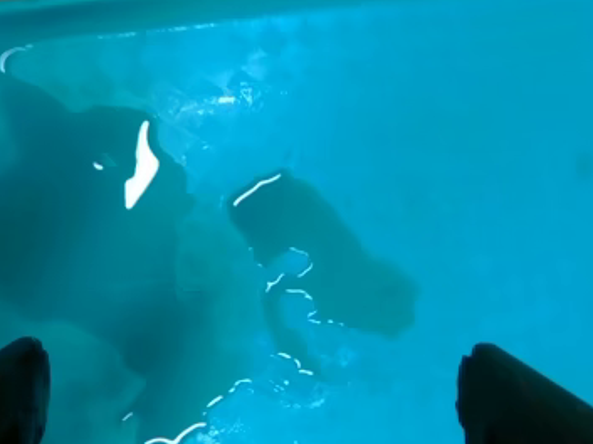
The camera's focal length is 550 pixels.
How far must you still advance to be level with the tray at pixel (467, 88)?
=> 0.197 metres
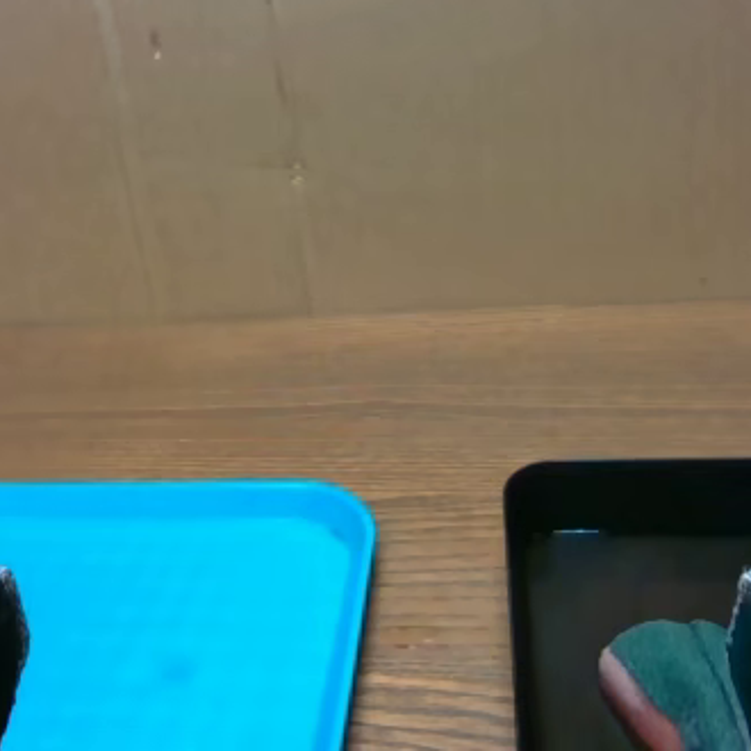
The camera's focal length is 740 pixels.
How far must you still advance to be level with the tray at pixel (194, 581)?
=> 0.208 metres
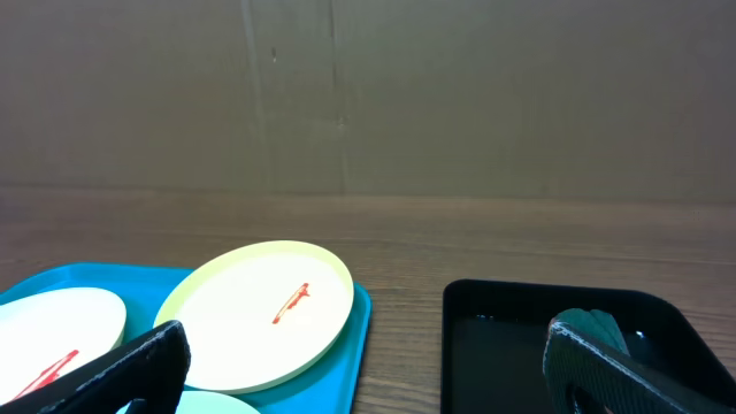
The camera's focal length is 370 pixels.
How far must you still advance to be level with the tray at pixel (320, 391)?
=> 0.134 metres
